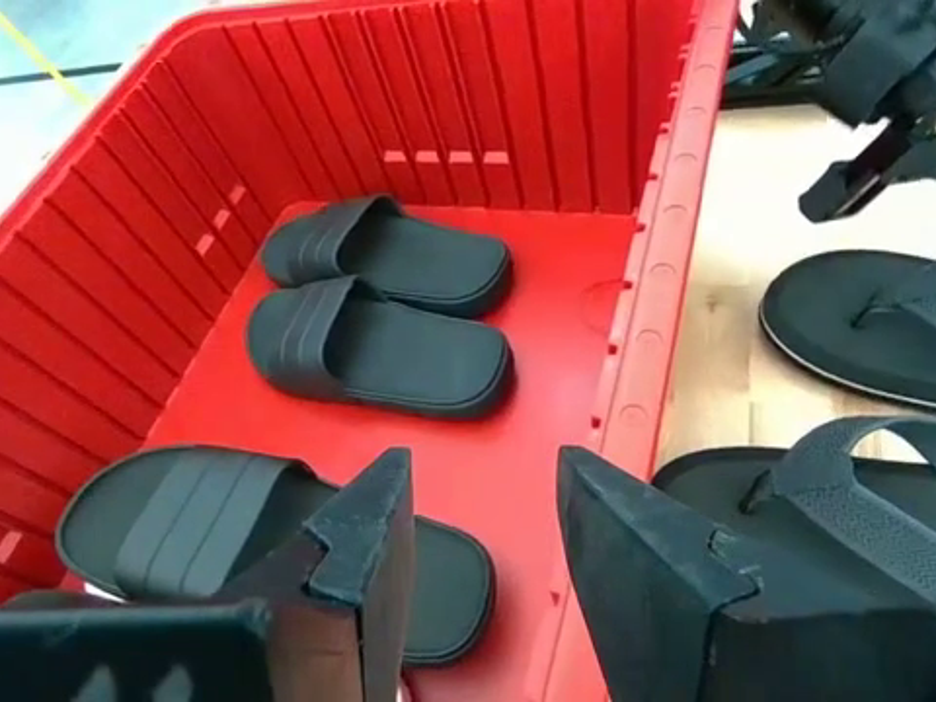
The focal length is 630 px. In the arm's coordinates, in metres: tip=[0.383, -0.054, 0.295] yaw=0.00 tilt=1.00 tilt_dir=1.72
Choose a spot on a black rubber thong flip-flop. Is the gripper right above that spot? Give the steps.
Black rubber thong flip-flop: at (909, 328)
Going straight down, the gripper lands at: (541, 620)
Gap right in the image ≈ 0.237 m
Gap up in the image ≈ 0.198 m
Image right, in the arm's axes = (cos(yaw), sin(yaw)) = (cos(0.00), sin(0.00)) = (1.000, 0.000)
Image up, in the arm's axes = (-sin(yaw), cos(yaw)) = (0.000, 1.000)
Move = gap right * image right + gap up * image up = 0.237 * (1.000, 0.000) + 0.198 * (0.000, 1.000) = (0.237, 0.198) m
New position = tip + move = (0.383, -0.054) + (0.237, 0.198) = (0.620, 0.144) m
Length of the move = sqrt(0.237^2 + 0.198^2) = 0.309 m
Lined up (within 0.02 m)? 0.309 >= 0.02, so no
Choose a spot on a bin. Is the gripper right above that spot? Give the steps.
Bin: at (513, 110)
Going straight down, the gripper lands at: (541, 620)
Gap right in the image ≈ 0.013 m (as if seen from straight overhead; perspective puts the point's pixel left of the landing spot)
Gap up in the image ≈ 0.373 m
Image right, in the arm's axes = (cos(yaw), sin(yaw)) = (cos(0.00), sin(0.00)) = (1.000, 0.000)
Image up, in the arm's axes = (-sin(yaw), cos(yaw)) = (0.000, 1.000)
Move = gap right * image right + gap up * image up = 0.013 * (1.000, 0.000) + 0.373 * (0.000, 1.000) = (0.013, 0.373) m
New position = tip + move = (0.383, -0.054) + (0.013, 0.373) = (0.396, 0.319) m
Length of the move = sqrt(0.013^2 + 0.373^2) = 0.373 m
Lined up (within 0.02 m)? 0.373 >= 0.02, so no
